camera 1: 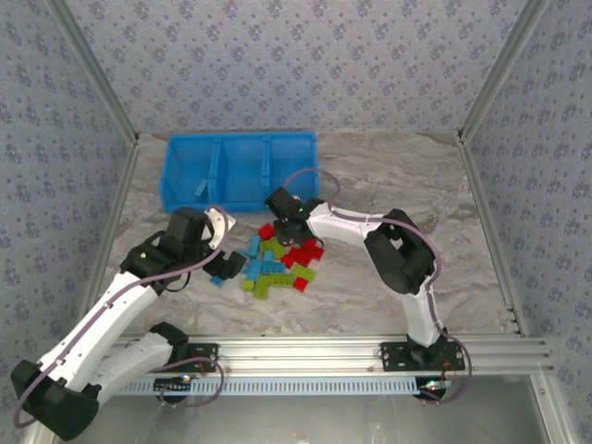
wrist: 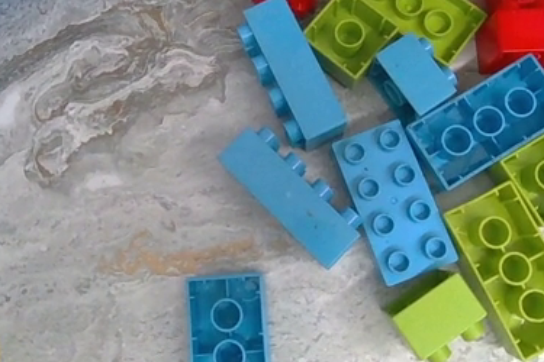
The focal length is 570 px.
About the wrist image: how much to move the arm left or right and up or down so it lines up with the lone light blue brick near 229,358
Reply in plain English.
17 mm to the left and 111 mm down in the gripper's frame.
